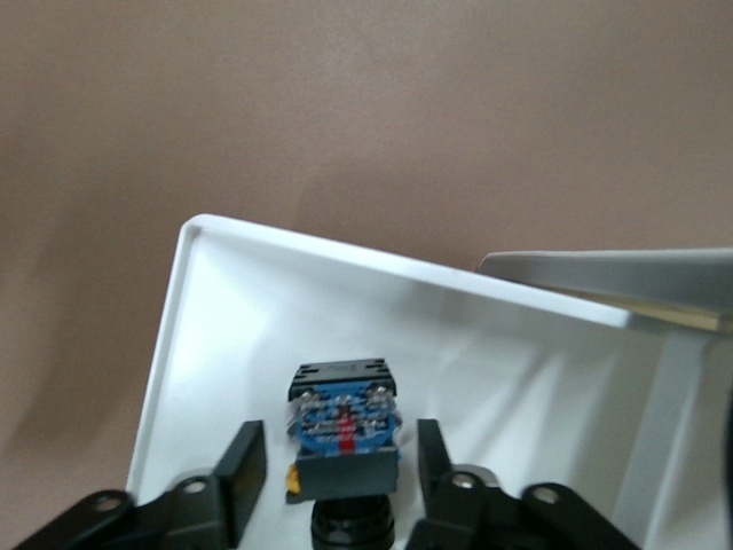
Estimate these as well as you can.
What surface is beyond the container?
A plain brownish surface

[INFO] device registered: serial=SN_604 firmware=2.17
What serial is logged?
SN_604

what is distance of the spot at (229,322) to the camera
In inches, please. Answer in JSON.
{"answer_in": 6.4}

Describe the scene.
Two black gripper fingers reach into a white container from the bottom of the photo. Between them is a small black and blue device with a red stripe and a bit of yellow. A plain brownish surface fills the background, and a grey panel edge is visible at the right.

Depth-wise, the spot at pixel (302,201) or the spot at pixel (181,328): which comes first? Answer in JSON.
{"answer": "spot at pixel (181,328)"}

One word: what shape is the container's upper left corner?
Rounded

